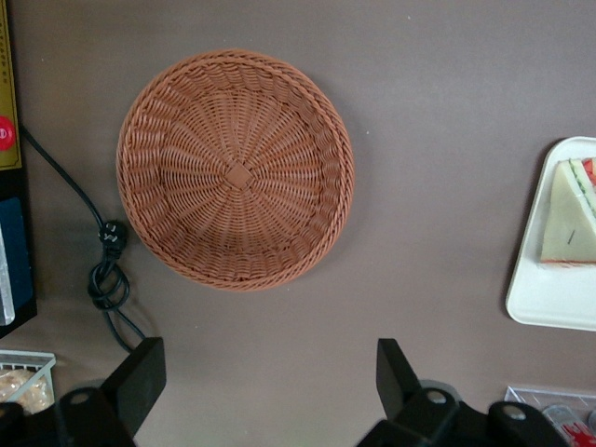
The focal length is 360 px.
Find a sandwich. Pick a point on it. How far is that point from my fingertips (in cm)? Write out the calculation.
Where the fingertips would meet: at (273, 344), depth: about 16.3 cm
Sandwich: at (570, 217), depth: about 45.4 cm
Forward = object depth - fingertip depth = 45.4 - 16.3 = 29.1 cm
Right of the fingertips: about 35.4 cm
Down from the fingertips: about -6.6 cm
Distance = sqrt(forward^2 + right^2 + down^2) = sqrt(29.1^2 + 35.4^2 + (-6.6)^2) = 46.3 cm
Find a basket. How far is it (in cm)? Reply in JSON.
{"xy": [237, 168], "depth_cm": 47.1}
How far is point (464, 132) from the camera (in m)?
0.463
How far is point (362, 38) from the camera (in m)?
0.439
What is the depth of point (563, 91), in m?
0.445
